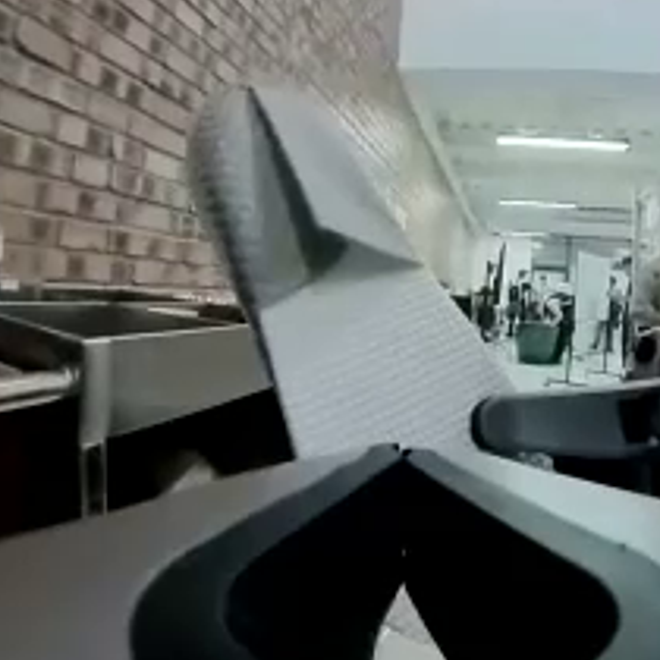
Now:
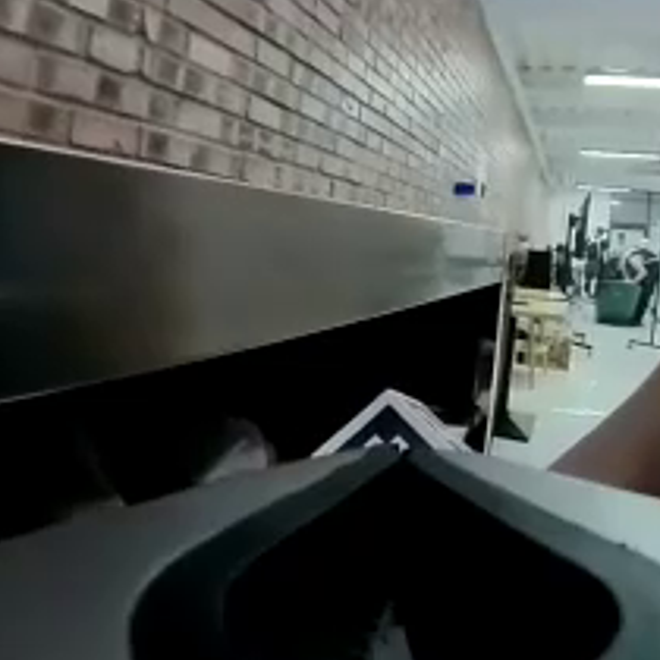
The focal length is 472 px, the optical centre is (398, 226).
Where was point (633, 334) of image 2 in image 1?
[550, 372]
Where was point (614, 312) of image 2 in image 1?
[534, 352]
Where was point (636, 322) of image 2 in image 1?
[554, 360]
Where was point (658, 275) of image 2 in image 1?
[573, 316]
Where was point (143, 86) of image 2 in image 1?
[111, 196]
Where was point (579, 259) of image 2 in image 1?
[500, 301]
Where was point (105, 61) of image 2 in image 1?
[84, 181]
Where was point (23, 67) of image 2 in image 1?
[26, 191]
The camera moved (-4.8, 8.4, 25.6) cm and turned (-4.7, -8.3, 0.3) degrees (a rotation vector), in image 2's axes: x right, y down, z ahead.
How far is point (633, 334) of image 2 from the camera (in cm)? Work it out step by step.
In image 1: (550, 372)
Lens distortion: too large to triangulate
Estimated depth ≈ 494.6 cm
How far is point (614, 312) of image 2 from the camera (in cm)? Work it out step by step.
In image 1: (534, 352)
Lens distortion: too large to triangulate
Estimated depth ≈ 504.3 cm
